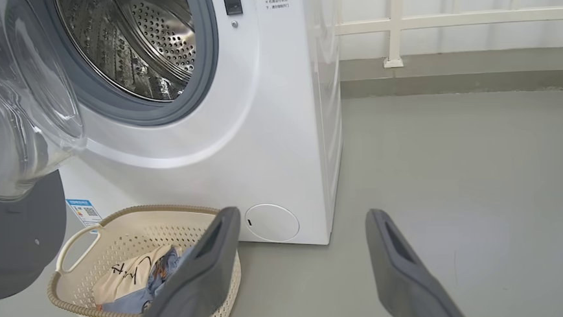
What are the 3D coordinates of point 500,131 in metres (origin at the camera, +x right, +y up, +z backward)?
(0.620, 0.078, -0.892)

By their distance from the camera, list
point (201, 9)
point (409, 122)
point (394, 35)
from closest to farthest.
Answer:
point (201, 9) < point (409, 122) < point (394, 35)

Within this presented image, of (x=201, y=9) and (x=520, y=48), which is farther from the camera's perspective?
(x=520, y=48)

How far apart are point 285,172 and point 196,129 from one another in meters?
0.165

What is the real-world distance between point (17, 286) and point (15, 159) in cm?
12.6

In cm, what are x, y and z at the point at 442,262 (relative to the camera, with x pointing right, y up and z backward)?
(29.1, -18.7, -57.3)

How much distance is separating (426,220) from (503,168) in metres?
0.269

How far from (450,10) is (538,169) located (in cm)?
67.3

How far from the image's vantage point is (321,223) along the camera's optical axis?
59.0 cm

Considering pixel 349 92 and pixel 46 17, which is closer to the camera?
pixel 46 17

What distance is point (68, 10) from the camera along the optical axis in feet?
1.869

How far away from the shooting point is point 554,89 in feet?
3.407

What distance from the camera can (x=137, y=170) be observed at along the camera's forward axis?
0.609m

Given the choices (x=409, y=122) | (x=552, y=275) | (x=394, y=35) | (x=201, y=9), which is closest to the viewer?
(x=201, y=9)

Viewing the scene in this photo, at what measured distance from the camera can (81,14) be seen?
0.616m

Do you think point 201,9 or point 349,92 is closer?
point 201,9

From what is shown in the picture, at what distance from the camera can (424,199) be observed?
2.334 feet

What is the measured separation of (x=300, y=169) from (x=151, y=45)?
1.701 ft

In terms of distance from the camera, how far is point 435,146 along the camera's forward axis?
882 mm

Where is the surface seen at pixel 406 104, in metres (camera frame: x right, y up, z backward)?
(0.435, 0.189, -1.117)

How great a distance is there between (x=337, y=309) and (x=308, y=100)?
13.61 inches

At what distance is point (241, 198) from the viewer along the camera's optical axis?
1.951ft

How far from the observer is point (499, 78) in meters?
1.072
